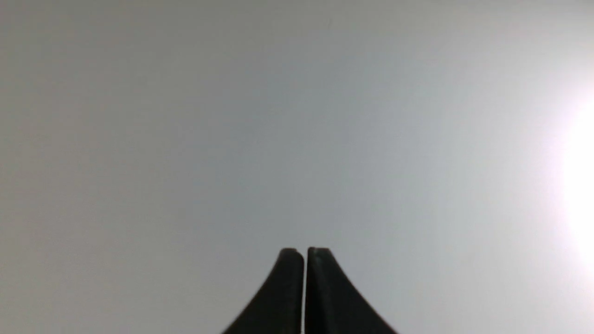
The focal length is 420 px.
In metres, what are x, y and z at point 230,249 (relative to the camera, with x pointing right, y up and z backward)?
(-0.051, -0.058, -0.311)

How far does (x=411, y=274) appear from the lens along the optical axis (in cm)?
32.3

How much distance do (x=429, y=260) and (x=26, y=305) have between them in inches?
11.61

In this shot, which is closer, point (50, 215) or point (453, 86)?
point (50, 215)

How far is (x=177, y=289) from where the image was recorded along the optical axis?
0.993 ft

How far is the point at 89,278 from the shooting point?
0.300 metres

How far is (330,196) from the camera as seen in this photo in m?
0.326

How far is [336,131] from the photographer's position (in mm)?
337

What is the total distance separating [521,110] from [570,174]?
0.217 ft

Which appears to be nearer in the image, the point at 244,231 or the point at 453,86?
the point at 244,231

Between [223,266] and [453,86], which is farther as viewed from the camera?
[453,86]

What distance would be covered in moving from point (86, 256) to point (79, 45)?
16.4 cm

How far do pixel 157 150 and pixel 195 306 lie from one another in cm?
12.0

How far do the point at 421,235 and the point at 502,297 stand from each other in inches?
3.10

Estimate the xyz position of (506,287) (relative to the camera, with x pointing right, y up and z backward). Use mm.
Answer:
(163, -91, -329)

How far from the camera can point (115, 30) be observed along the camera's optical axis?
1.101 feet

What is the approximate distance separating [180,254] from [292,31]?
20.0 centimetres

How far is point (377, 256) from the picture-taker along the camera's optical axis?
1.057 ft

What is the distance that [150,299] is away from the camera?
0.300 m

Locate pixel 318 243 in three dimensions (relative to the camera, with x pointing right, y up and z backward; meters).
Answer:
(0.015, -0.055, -0.319)

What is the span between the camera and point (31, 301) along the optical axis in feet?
0.964
